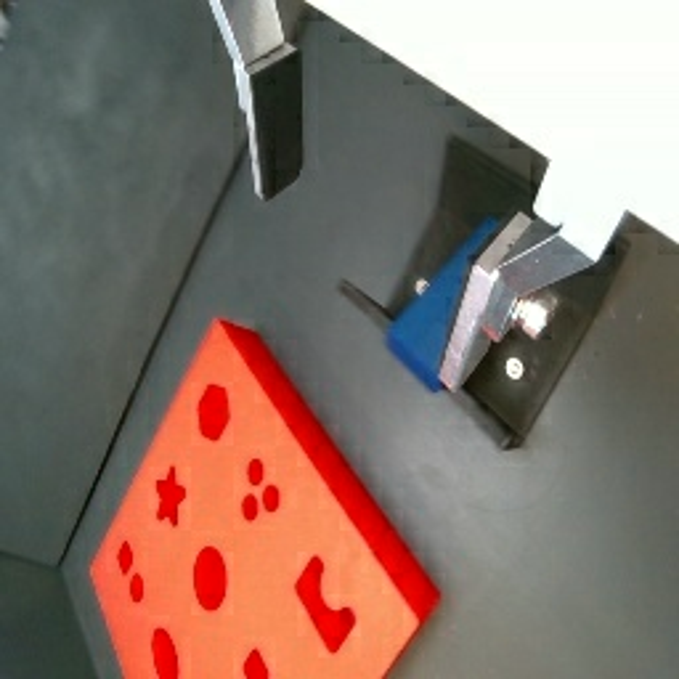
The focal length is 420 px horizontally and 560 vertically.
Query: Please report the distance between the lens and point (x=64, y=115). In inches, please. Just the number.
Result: 15.0
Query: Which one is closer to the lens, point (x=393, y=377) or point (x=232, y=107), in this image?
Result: point (x=393, y=377)
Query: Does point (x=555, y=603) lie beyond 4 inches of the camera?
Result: yep
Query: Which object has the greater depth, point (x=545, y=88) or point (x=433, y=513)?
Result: point (x=433, y=513)
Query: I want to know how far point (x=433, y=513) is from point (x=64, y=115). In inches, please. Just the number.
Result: 16.3
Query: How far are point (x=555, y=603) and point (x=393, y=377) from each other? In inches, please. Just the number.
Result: 5.8
